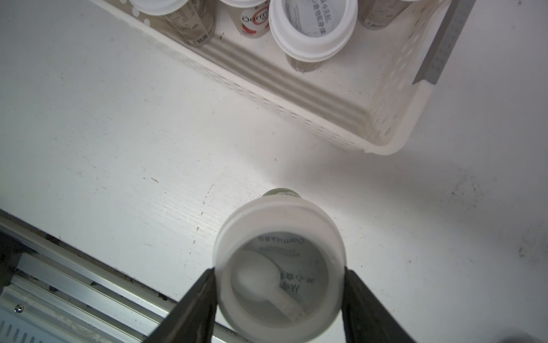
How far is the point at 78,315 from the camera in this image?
24.3 cm

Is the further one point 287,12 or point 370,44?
point 370,44

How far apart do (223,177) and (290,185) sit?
3.29 inches

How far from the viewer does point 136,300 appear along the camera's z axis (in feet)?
0.793

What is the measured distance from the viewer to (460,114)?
0.232 meters

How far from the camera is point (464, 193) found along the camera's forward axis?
233 mm

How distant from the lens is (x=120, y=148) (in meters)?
0.240

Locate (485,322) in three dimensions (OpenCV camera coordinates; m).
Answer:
(0.256, 0.174, 0.234)

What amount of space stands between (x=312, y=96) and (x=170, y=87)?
176mm

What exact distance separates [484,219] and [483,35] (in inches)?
8.13

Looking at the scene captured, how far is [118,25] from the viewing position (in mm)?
238

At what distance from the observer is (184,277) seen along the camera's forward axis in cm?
24.0

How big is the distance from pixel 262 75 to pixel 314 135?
94mm

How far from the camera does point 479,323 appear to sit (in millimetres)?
234

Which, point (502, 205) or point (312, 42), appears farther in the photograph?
point (502, 205)

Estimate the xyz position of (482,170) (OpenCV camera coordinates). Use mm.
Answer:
(250, 1, 232)
